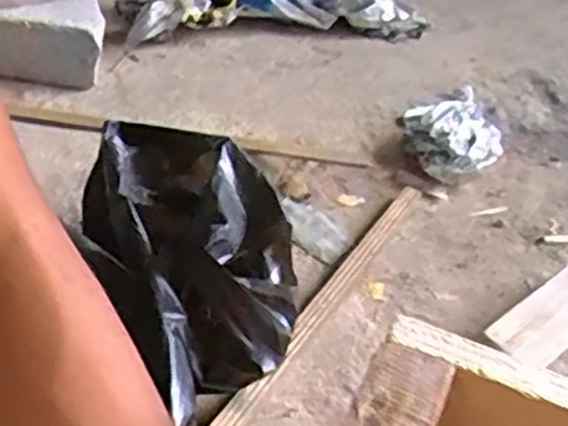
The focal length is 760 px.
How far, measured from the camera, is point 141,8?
919 millimetres

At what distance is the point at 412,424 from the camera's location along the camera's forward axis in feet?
0.95

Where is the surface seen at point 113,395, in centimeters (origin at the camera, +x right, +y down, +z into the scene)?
(-6.9, 7.4, 30.2)

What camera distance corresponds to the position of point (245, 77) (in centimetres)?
92.0

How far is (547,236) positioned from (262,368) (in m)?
0.41

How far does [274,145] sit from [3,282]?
52.0cm

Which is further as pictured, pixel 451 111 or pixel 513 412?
pixel 451 111

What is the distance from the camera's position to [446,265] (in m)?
0.74

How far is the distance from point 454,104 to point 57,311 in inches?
26.95

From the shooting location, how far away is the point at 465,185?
0.86 meters

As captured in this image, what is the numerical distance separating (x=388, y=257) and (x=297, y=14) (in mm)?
434

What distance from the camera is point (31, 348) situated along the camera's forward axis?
0.29m

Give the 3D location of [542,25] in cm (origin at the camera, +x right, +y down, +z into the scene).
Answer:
(38.5, -28.2, 117.8)

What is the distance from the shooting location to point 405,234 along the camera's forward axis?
30.61 inches

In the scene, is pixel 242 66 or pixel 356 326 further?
pixel 242 66

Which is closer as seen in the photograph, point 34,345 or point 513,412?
point 34,345

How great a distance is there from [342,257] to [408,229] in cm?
9.9

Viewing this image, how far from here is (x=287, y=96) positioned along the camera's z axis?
2.973 ft

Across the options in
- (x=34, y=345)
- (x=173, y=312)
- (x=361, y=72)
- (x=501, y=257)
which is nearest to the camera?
(x=34, y=345)

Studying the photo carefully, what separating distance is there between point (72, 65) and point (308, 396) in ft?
1.55

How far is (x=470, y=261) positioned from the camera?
0.75 m

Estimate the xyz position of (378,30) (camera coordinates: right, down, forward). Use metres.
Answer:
(0.127, -0.248, 1.042)

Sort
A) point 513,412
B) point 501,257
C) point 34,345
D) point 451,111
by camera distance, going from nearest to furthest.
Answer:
point 34,345 → point 513,412 → point 501,257 → point 451,111
